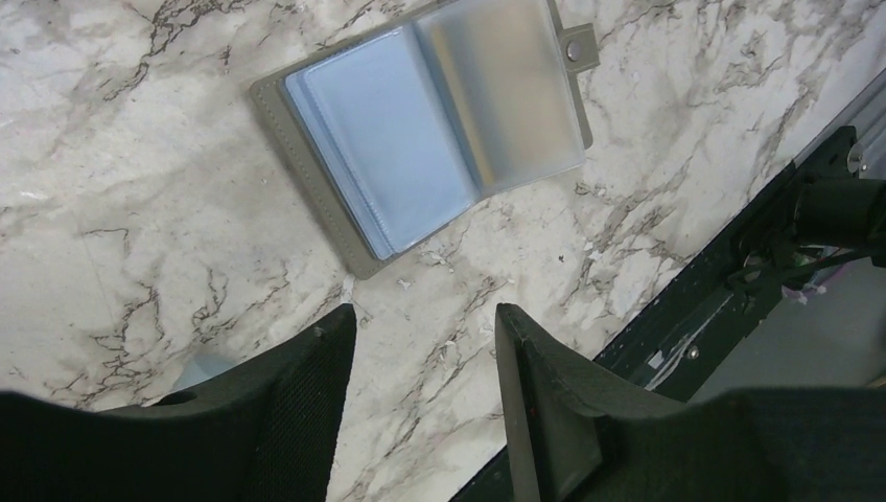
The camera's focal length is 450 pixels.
Going 18cm along the direction the fingers point: short of the card holder seen at (425, 115) still? Answer in JSON. Answer: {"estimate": false}
